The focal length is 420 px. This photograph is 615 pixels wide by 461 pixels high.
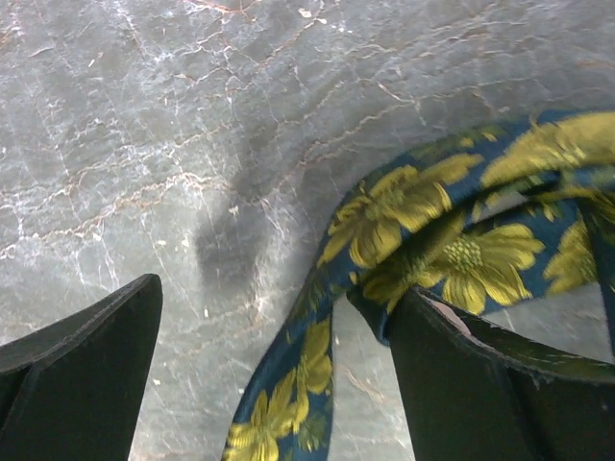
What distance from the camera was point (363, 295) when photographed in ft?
0.472

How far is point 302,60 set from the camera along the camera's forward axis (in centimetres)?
15.4

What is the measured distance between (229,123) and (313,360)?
0.321 feet

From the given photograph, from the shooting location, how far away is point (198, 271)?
17.6cm

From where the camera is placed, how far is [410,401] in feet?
0.394

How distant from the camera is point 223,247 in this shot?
17.3cm

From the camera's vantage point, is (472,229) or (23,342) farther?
(472,229)

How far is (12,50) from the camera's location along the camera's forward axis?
16.1 cm

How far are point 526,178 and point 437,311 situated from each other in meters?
0.047

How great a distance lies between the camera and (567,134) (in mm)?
116

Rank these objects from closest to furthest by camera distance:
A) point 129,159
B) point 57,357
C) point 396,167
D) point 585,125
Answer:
point 57,357 → point 585,125 → point 396,167 → point 129,159

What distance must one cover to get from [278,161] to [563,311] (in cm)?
12.6

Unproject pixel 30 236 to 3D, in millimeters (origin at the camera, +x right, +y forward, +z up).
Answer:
(-126, 179, -3)

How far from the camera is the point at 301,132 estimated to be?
16.0 cm

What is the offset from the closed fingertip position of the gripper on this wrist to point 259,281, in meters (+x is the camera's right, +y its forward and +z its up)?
(-0.007, 0.027, -0.003)

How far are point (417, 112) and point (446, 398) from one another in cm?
10.1

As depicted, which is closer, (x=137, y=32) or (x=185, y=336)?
(x=137, y=32)

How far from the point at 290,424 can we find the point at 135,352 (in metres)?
0.070

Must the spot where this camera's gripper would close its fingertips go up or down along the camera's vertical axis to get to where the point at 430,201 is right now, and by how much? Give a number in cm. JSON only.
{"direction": "up", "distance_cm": 2.7}

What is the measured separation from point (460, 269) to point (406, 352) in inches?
2.02

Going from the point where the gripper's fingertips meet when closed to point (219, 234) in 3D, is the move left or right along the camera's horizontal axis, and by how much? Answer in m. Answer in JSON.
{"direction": "left", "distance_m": 0.023}

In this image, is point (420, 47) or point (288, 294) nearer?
point (420, 47)

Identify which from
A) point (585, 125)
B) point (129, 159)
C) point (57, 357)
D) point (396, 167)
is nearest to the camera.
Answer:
point (57, 357)

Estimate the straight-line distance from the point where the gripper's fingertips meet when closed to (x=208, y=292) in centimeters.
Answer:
4.3

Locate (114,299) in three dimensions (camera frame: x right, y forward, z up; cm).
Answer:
(-5.4, 11.2, -1.9)

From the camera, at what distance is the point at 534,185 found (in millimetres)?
124

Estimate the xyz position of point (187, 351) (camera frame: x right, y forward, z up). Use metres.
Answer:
(-0.055, 0.186, -0.055)
